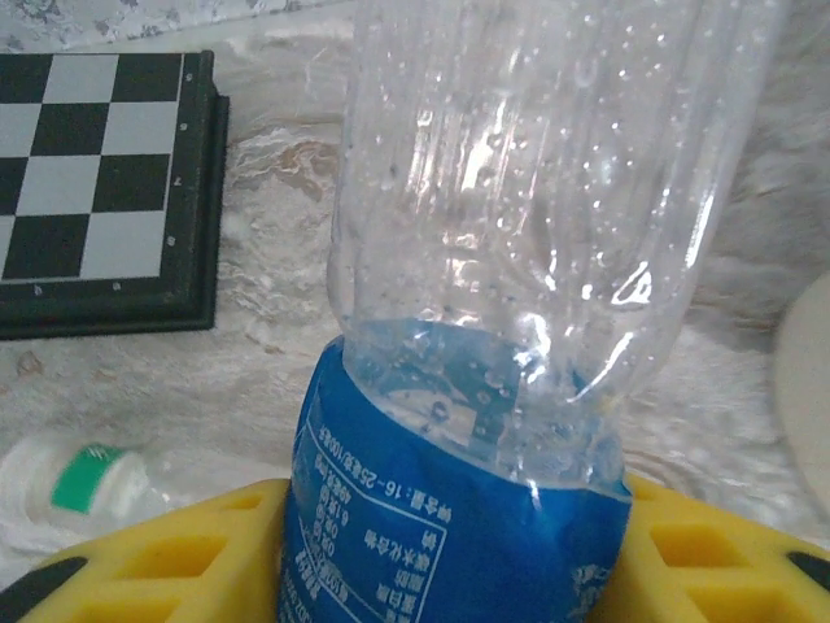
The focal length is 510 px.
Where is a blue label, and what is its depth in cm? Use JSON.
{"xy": [405, 532], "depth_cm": 6.1}
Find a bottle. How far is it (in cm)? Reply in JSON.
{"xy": [70, 487], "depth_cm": 22.5}
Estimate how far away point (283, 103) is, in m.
0.371
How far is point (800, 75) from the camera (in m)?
0.415
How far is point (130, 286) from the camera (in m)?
0.269
